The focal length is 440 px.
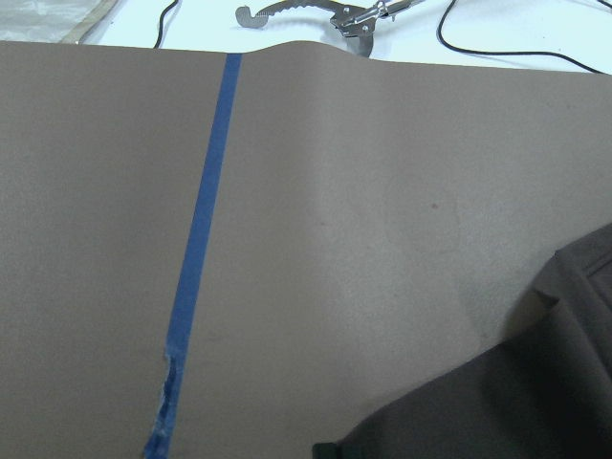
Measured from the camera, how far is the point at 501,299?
0.212m

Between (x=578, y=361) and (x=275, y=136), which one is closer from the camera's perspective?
(x=578, y=361)

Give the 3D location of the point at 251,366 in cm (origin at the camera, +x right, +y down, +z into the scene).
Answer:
(-2.3, 5.8, 19.1)

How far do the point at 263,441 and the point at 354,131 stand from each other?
0.573ft

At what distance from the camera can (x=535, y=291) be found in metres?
0.215

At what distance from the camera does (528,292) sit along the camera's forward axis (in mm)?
214

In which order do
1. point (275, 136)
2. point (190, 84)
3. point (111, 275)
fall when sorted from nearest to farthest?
point (111, 275) < point (275, 136) < point (190, 84)

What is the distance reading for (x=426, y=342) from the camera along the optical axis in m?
0.199

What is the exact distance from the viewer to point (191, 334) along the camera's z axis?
0.647ft

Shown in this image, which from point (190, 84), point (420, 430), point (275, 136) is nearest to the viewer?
point (420, 430)

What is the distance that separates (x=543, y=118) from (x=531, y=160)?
3.9cm

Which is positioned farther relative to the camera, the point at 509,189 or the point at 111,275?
the point at 509,189

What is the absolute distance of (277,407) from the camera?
0.598 ft

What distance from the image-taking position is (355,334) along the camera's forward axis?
0.200m

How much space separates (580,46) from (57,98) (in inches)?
20.49

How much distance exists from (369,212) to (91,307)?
0.467 feet

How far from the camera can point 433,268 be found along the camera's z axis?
219 millimetres

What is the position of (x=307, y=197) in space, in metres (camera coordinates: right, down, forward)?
(0.001, -0.019, 0.239)

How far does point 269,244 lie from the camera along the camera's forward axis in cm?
22.3

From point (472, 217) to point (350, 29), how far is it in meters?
0.303

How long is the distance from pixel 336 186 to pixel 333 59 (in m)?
0.104

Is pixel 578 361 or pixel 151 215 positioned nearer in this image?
pixel 578 361

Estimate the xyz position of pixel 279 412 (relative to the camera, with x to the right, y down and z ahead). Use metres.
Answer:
(-0.011, 0.074, 0.182)
